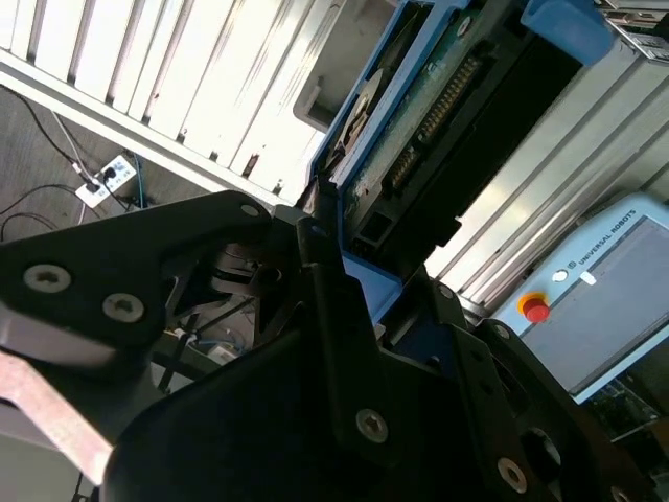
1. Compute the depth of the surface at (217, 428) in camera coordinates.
The camera sees the surface at (217, 428) at a depth of 6.1 centimeters.
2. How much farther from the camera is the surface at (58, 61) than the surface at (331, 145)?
The additional distance from the camera to the surface at (58, 61), beyond the surface at (331, 145), is 20.9 centimeters.
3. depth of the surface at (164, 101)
The z-distance from the camera to the surface at (164, 101) is 43.9 centimeters.
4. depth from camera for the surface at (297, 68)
The z-distance from the camera to the surface at (297, 68) is 41.8 centimeters.
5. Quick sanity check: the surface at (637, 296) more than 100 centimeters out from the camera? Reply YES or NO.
NO
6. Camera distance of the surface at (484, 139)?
The distance between the lens and the surface at (484, 139) is 10.7 centimeters.
